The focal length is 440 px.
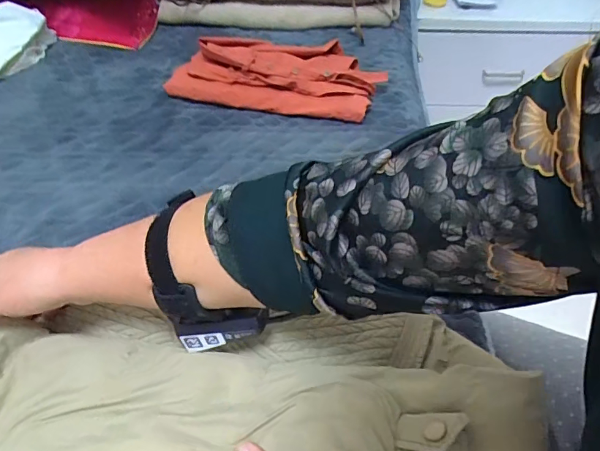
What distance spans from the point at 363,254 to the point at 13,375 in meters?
0.318

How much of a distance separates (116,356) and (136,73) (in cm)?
60.6

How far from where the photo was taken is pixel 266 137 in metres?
0.676

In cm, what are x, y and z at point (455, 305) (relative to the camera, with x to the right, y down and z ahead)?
(8.3, 4.3, 23.9)

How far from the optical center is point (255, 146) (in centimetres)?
65.7

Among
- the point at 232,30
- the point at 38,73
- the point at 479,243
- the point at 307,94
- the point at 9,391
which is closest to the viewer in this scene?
the point at 479,243

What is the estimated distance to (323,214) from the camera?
23.6 centimetres

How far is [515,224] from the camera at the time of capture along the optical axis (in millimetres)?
186

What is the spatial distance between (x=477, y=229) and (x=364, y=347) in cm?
21.0

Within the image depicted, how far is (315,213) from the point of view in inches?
9.56

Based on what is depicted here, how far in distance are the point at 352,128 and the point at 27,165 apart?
1.559 feet

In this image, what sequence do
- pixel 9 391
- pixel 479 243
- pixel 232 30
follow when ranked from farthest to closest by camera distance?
pixel 232 30, pixel 9 391, pixel 479 243

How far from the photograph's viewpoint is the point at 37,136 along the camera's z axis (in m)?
0.687

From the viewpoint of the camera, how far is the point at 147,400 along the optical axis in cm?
32.9

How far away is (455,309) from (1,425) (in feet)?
1.141

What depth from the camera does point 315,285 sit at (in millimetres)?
262

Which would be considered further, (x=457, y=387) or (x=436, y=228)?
(x=457, y=387)

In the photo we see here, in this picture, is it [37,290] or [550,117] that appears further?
[37,290]

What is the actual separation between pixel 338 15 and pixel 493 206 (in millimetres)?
903

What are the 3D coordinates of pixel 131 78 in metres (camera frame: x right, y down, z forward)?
(-0.301, -0.263, 0.796)

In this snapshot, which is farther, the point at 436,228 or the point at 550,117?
the point at 436,228

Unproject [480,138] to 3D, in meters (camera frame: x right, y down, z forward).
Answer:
(0.079, -0.038, 0.196)

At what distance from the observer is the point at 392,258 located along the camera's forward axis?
8.92 inches
